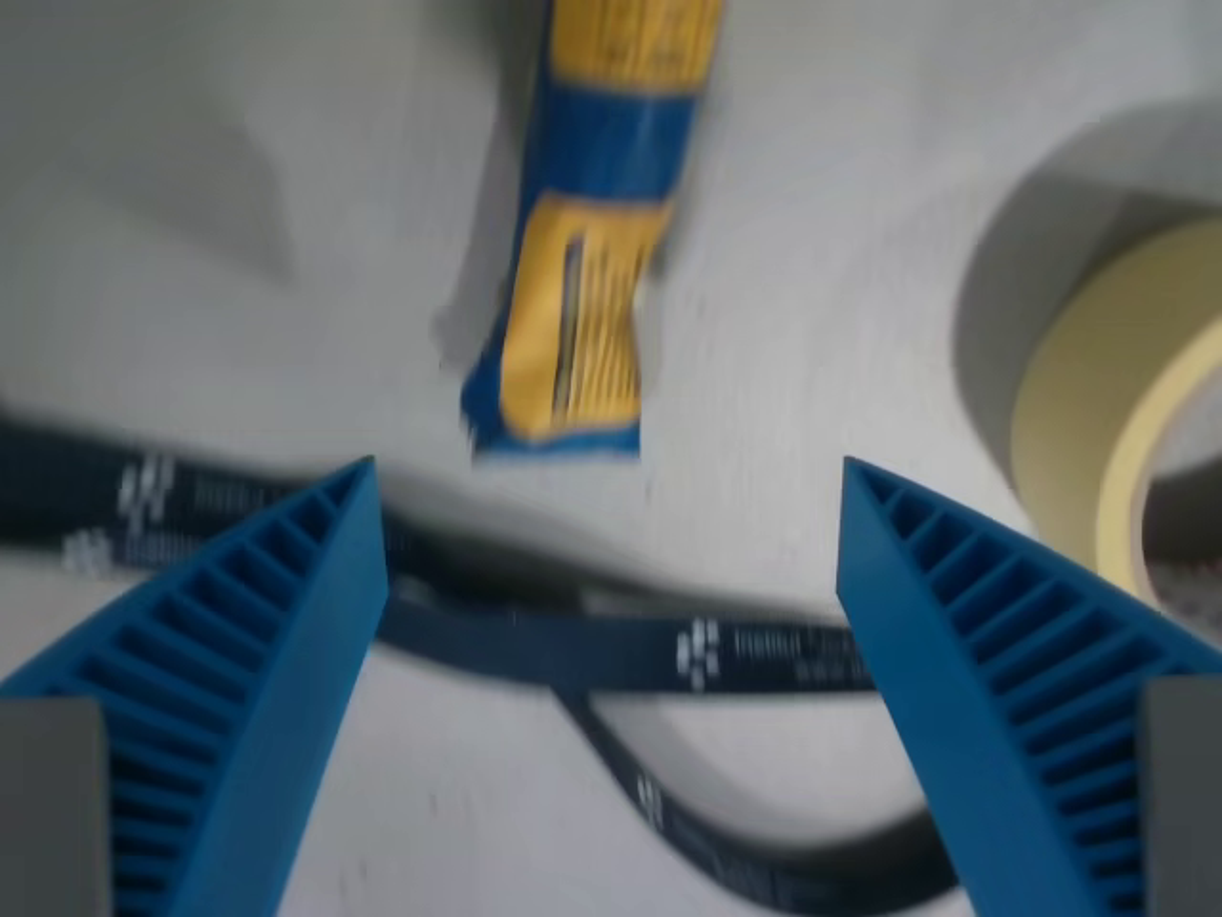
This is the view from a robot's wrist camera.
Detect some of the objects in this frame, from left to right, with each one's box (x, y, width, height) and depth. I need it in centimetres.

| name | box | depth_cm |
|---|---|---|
| black lanyard | [0, 420, 957, 497] | 27.1 |
| blue and yellow bar | [462, 0, 260, 455] | 21.2 |
| beige tape roll | [1012, 222, 210, 382] | 23.8 |

